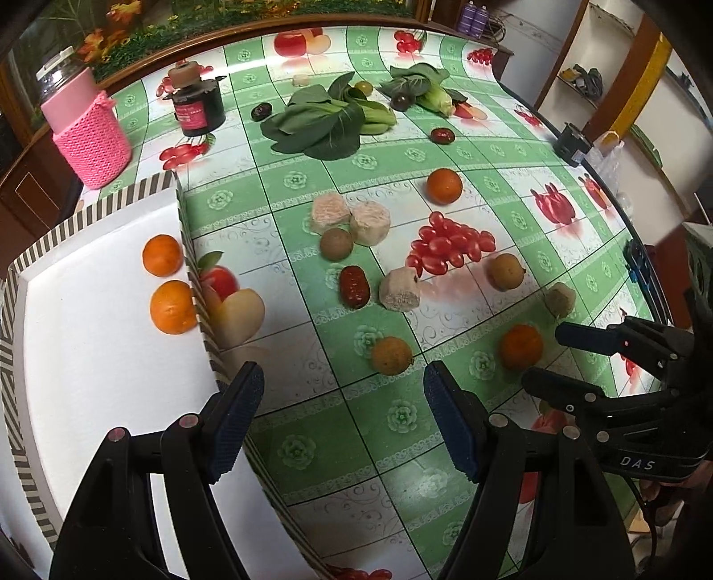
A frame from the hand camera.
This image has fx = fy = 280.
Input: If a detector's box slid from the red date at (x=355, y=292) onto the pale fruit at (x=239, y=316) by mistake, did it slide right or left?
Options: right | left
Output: left
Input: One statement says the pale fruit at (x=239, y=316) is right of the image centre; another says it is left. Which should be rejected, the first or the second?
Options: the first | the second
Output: the first
